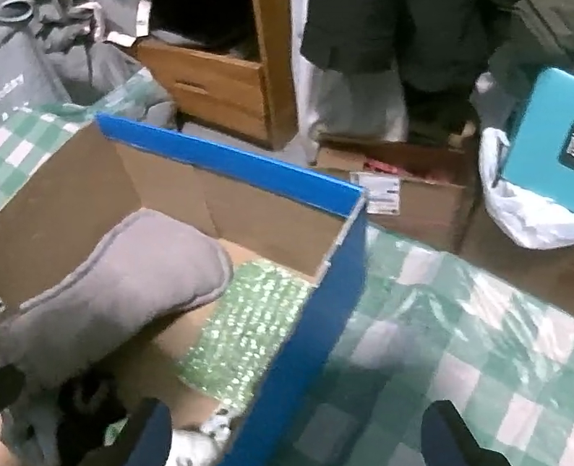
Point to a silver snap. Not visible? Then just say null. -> null
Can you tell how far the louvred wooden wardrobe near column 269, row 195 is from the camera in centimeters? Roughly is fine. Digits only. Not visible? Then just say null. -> null
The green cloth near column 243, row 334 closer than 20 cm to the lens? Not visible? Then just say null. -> Nope.
